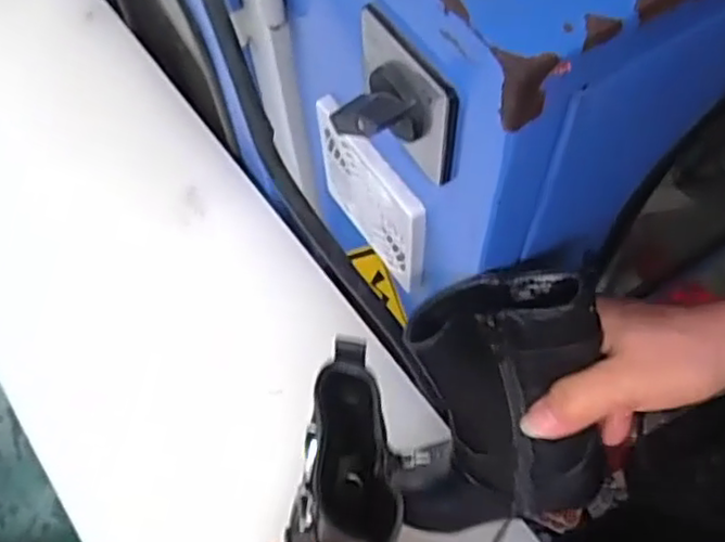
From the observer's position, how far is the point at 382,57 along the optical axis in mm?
317

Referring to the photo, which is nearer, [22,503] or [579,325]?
[579,325]

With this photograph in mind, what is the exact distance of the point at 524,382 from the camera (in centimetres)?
38.3

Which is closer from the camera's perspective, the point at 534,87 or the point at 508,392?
the point at 534,87

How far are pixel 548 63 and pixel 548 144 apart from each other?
0.06 metres

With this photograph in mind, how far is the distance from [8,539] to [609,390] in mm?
449

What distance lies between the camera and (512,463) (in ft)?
1.35

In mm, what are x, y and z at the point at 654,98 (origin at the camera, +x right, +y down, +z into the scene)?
(128, -76, 323)

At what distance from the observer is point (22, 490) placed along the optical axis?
55.9cm

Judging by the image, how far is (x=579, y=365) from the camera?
377 mm

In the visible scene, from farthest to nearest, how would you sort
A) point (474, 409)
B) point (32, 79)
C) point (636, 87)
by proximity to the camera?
1. point (32, 79)
2. point (474, 409)
3. point (636, 87)

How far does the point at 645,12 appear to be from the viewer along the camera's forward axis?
0.842ft

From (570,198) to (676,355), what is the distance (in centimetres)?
9.2

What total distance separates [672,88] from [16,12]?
666 mm

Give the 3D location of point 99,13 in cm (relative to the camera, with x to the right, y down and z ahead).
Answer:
(-26.1, -25.5, 73.2)

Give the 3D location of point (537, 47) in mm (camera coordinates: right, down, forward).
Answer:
(104, -133, 439)

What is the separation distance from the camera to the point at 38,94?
0.70 meters

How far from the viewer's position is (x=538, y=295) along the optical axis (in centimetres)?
37.1

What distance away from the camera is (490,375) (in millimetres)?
382

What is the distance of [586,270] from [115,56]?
1.801 ft

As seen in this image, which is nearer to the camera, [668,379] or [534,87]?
[534,87]

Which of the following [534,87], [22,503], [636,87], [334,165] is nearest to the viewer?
[534,87]

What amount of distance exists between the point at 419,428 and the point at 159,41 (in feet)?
1.44
